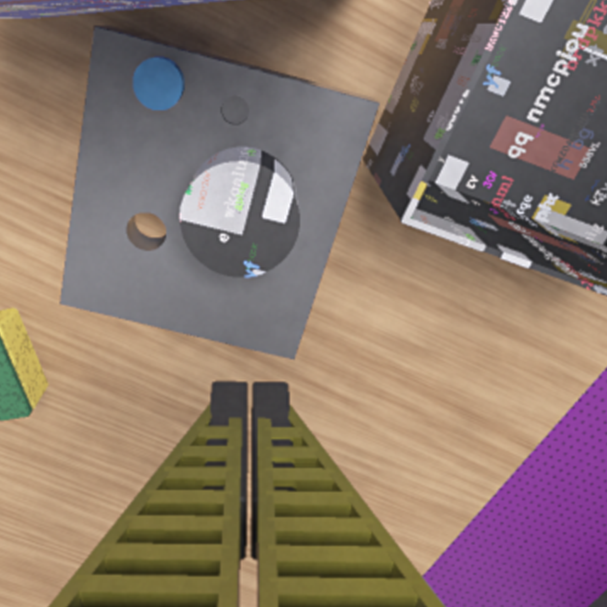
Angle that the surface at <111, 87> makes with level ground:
0 degrees
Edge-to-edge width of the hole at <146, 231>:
2.1 cm
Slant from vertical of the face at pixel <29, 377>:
1 degree
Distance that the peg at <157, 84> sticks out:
0.8 cm
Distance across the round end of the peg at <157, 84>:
2.2 cm
